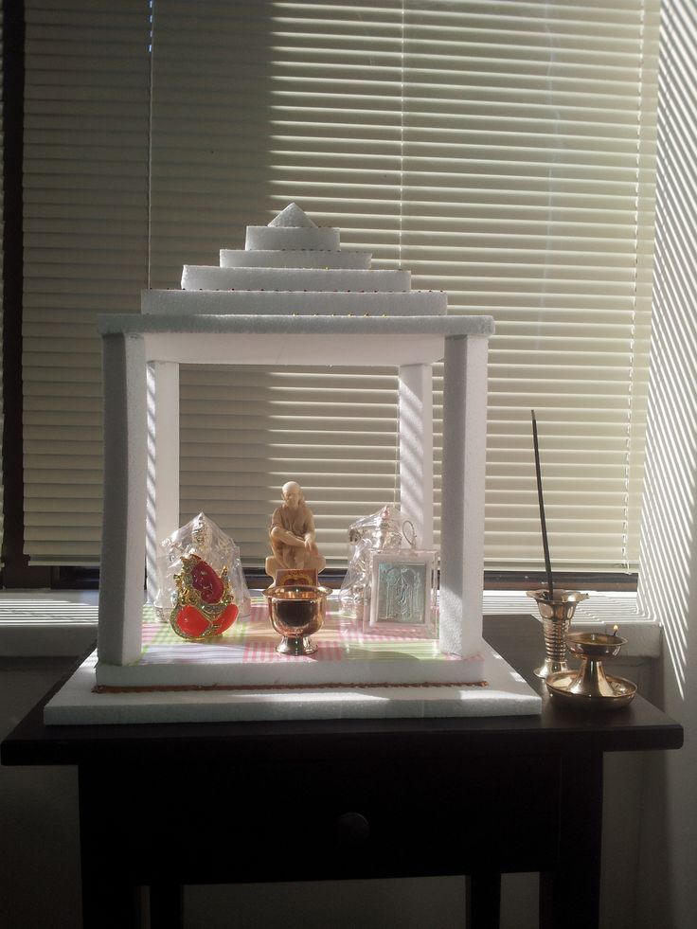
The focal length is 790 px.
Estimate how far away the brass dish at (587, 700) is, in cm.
98.2
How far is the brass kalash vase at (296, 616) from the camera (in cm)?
100.4
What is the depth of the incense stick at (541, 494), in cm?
102.9
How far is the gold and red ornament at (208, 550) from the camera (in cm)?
116.8
